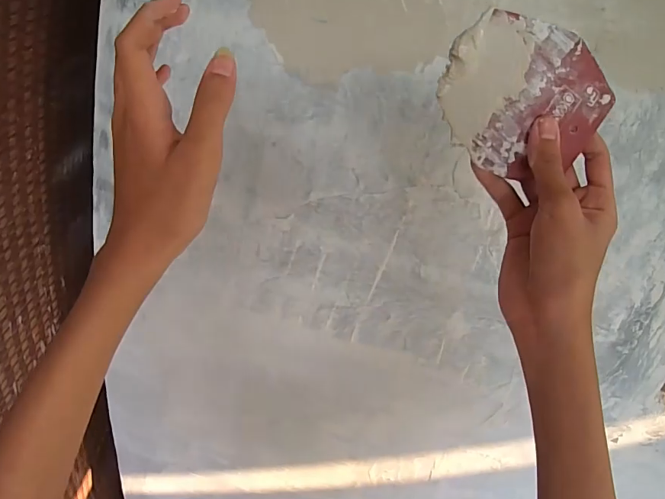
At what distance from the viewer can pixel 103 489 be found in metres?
1.087

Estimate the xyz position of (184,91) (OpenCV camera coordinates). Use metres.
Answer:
(-0.173, -0.197, 0.528)

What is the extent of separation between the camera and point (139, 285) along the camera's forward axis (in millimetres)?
236

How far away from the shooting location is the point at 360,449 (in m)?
0.754

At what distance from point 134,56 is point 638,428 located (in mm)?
834

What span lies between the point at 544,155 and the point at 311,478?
0.758m

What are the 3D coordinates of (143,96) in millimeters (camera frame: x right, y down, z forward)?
(-94, -82, 219)

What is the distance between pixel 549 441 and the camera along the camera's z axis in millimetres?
252

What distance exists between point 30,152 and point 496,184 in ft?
2.050

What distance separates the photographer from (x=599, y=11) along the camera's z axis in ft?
1.359

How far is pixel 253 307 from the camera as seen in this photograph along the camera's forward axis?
66.0cm

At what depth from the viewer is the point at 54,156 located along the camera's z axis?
637 mm

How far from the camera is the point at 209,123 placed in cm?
22.9

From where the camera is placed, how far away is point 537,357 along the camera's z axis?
249 mm

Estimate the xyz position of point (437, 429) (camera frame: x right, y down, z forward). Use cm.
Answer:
(17.5, 28.5, 70.5)
